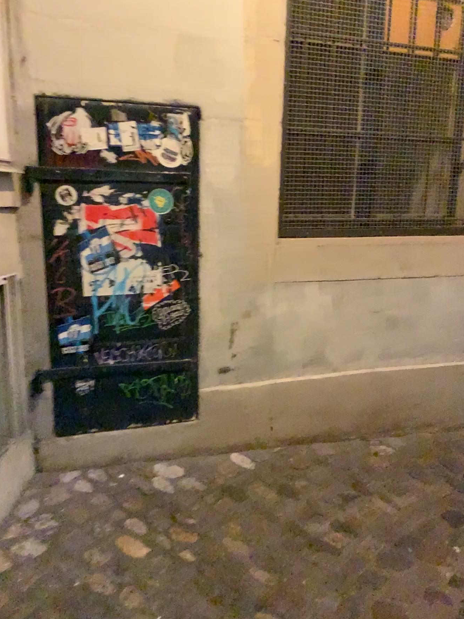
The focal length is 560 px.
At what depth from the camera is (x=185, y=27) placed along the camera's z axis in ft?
6.72

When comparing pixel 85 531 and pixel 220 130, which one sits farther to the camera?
pixel 220 130

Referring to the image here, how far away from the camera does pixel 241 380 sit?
2412 mm

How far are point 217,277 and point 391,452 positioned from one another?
3.68ft

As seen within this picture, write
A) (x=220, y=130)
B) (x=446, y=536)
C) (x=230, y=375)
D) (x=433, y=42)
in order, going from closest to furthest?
(x=446, y=536), (x=220, y=130), (x=230, y=375), (x=433, y=42)

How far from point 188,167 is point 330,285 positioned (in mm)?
812

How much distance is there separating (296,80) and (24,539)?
1980mm

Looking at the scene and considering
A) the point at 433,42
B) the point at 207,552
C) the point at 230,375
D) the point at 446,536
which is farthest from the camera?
the point at 433,42

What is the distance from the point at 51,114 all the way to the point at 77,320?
744 millimetres

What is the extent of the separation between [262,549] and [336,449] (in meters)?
0.77

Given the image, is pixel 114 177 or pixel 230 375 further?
pixel 230 375

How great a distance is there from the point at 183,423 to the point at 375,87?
1.73 m

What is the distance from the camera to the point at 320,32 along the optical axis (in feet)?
7.58

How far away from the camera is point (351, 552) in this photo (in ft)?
6.05

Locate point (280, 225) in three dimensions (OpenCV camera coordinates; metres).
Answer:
(0.21, -0.36, 2.42)

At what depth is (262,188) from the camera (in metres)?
2.26

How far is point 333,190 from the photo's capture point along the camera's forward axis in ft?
8.27

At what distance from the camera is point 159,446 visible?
7.69ft

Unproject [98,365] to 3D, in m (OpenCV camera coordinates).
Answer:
(-0.52, 0.22, 2.20)

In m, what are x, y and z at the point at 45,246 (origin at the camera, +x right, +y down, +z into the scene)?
(-0.68, -0.23, 2.05)

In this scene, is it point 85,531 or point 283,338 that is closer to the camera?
point 85,531

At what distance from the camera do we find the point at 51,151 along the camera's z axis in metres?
1.99

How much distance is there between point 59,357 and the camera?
215cm
